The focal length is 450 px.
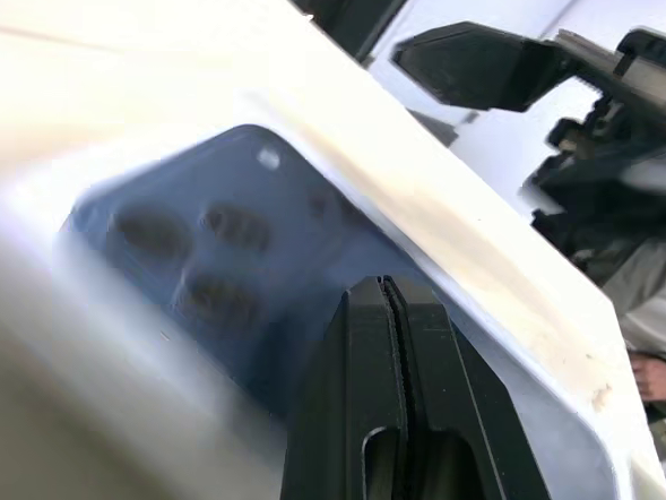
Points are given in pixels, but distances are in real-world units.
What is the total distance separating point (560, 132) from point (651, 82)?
0.039 metres

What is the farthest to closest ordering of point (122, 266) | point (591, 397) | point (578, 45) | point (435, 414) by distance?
point (591, 397) → point (578, 45) → point (122, 266) → point (435, 414)

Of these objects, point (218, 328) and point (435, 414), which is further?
point (218, 328)

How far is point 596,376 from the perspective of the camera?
1.229ft

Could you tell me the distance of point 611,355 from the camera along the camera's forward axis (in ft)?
1.379

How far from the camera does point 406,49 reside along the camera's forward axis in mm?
141

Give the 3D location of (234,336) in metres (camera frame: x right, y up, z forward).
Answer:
(-0.023, -0.020, 0.102)

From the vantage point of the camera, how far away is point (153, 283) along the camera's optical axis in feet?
0.331

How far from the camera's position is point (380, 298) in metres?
0.080

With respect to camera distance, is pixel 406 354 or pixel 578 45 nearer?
pixel 406 354

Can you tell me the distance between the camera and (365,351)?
0.066 meters

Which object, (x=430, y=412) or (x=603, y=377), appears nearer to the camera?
(x=430, y=412)

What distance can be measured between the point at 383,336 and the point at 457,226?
1.226 feet

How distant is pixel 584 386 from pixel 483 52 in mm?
307

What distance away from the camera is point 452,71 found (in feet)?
0.497

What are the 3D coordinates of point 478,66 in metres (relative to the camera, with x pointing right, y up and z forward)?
(0.051, 0.065, 0.153)

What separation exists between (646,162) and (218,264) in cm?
12.4

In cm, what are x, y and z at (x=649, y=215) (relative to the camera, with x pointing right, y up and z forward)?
(9.5, 1.0, 12.9)

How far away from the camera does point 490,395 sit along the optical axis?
0.206 feet

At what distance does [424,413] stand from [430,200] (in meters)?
0.382

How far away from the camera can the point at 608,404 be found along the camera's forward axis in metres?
0.345

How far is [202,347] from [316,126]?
29.2 centimetres

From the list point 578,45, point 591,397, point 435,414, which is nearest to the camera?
point 435,414
